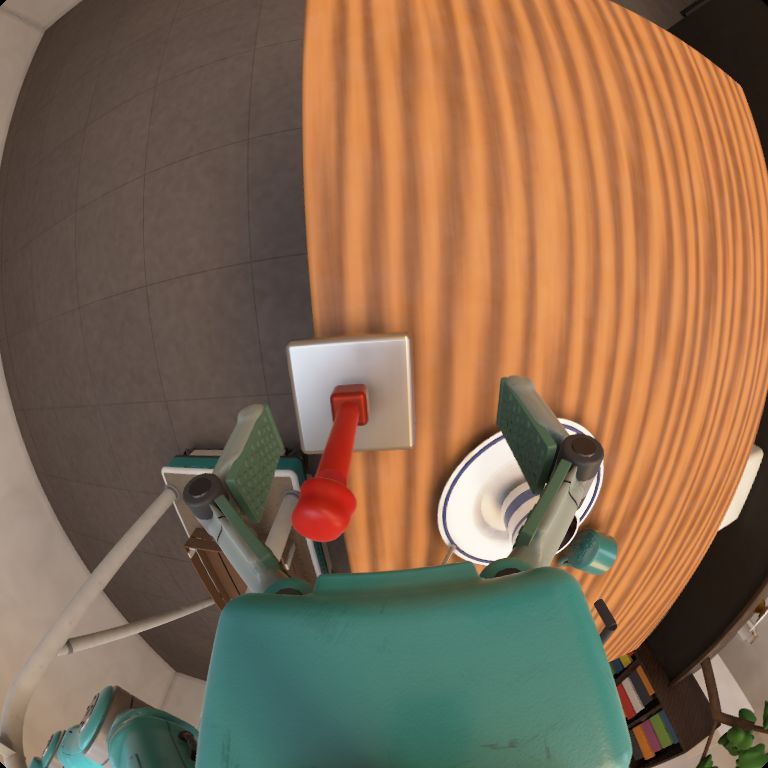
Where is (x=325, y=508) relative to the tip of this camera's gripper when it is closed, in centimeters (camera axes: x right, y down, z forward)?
(-2.9, 4.7, 1.1)

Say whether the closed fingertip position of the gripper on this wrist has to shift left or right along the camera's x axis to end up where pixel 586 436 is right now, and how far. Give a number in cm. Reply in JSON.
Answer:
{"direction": "right", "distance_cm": 6.5}

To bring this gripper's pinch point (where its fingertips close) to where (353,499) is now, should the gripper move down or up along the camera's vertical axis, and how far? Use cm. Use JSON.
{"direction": "down", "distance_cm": 4.8}

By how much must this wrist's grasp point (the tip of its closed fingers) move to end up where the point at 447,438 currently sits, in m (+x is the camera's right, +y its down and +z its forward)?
(0.081, 0.058, 0.272)

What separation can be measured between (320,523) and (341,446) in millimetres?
72

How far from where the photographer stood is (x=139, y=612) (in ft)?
5.705

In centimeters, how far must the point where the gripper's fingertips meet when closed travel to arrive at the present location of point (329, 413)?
21.0

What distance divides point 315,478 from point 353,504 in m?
0.024

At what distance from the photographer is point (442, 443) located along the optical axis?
0.410 meters

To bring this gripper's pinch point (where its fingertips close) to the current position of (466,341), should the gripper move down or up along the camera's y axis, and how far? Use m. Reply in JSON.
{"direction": "up", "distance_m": 0.063}

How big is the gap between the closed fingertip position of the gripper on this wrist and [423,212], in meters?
0.286

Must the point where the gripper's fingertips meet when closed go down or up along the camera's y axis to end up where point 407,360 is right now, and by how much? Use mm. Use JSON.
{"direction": "up", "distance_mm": 36}

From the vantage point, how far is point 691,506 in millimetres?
477

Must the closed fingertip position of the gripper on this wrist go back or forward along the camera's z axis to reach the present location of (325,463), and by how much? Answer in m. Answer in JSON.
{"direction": "forward", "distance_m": 0.056}

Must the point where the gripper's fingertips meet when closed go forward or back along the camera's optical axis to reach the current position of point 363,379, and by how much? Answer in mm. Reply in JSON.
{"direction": "forward", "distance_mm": 191}

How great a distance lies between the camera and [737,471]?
0.462m

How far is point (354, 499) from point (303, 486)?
0.027 m

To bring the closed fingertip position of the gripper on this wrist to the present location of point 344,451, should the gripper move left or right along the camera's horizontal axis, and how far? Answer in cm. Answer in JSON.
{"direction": "left", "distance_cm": 2.7}

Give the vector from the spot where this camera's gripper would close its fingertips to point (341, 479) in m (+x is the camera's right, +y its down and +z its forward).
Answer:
(-0.026, 0.044, 0.051)

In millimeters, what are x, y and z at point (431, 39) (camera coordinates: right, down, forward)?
(63, -456, 252)
